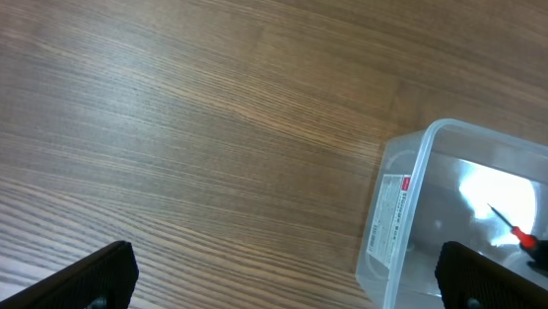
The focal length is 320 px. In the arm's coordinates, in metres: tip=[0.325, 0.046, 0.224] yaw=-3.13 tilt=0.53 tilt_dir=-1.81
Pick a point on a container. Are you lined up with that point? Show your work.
Container: pixel (458, 167)
Going straight down, the gripper lands at: (254, 189)
Offset right in the image ~ 0.232 m
Offset up in the image ~ 0.023 m
Image right, in the arm's axes = (cos(yaw), sin(yaw)) = (cos(-3.13), sin(-3.13)) = (-1.000, -0.012)
Image up, in the arm's axes = (-sin(yaw), cos(yaw)) = (0.012, -1.000)
Move = offset right * image right + offset up * image up = 0.232 * (-1.000, -0.012) + 0.023 * (0.012, -1.000) = (-0.232, -0.026) m
Goal = tip + move = (0.325, 0.046) + (-0.232, -0.026) = (0.093, 0.020) m
Distance to move = sqrt((-0.232)**2 + (-0.026)**2) = 0.233 m
Lined up (within 0.02 m)? 0.233 >= 0.02, so no
